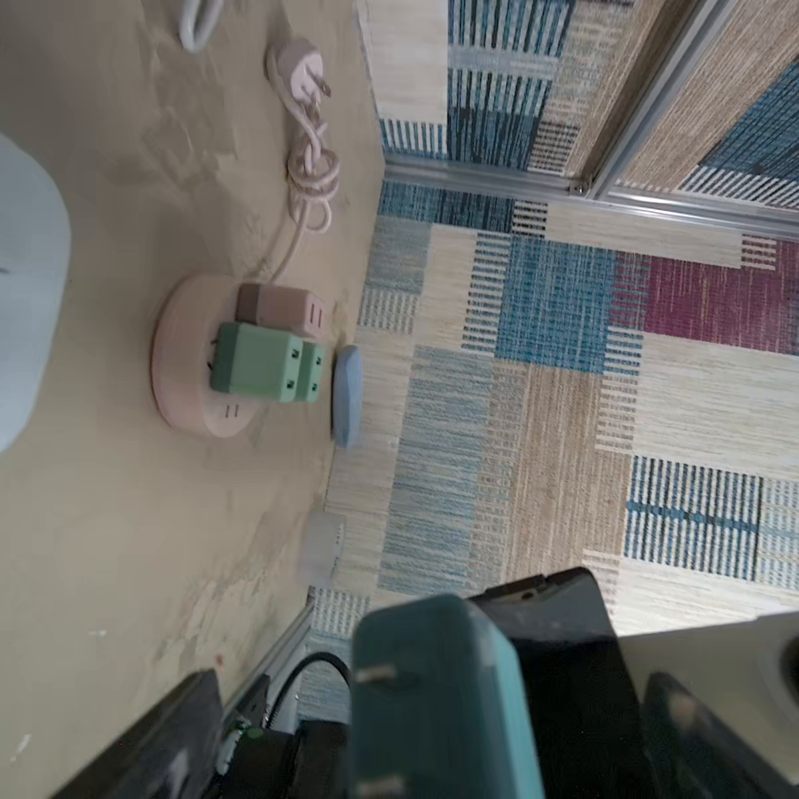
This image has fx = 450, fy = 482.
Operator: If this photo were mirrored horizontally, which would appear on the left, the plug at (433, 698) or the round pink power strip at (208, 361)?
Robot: the plug
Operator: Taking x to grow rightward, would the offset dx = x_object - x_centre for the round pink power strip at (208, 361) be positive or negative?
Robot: negative
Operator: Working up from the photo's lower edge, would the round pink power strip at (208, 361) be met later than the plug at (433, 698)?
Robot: yes
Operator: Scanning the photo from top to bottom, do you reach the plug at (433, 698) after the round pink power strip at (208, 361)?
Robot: yes
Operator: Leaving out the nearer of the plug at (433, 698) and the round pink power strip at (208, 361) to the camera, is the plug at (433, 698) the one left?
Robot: no
